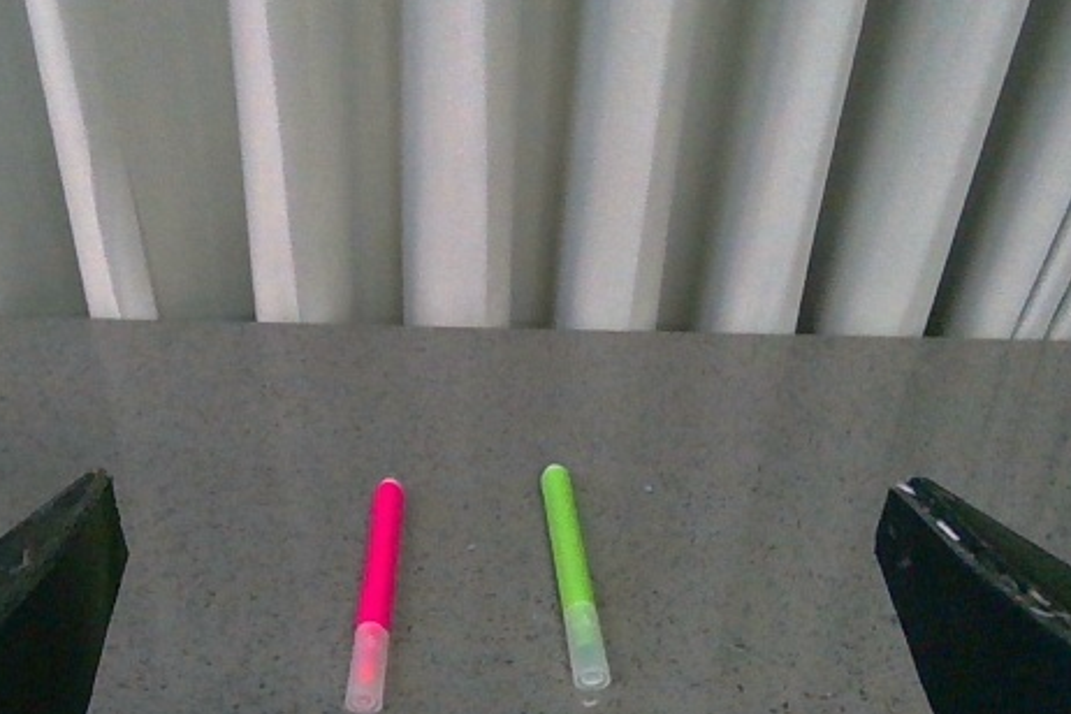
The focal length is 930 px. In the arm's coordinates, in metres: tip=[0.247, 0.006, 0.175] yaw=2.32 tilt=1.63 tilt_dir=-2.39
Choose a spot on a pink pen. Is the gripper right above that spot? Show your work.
Pink pen: at (385, 534)
Going straight down, the gripper lands: below the image
Gap right in the image ≈ -0.028 m
Gap up in the image ≈ 0.276 m
Image right, in the arm's axes = (cos(yaw), sin(yaw)) = (cos(2.32), sin(2.32)) = (-0.681, 0.732)
Image up, in the arm's axes = (-sin(yaw), cos(yaw)) = (-0.732, -0.681)
Move = gap right × image right + gap up × image up = -0.028 × (-0.681, 0.732) + 0.276 × (-0.732, -0.681) = (-0.183, -0.208) m
Target = tip + move = (0.247, 0.006) + (-0.183, -0.208) = (0.064, -0.202) m
Length of the move = √((-0.183)² + (-0.208)²) = 0.277 m
Lined up (within 0.02 m)? 0.277 ≥ 0.02, so no
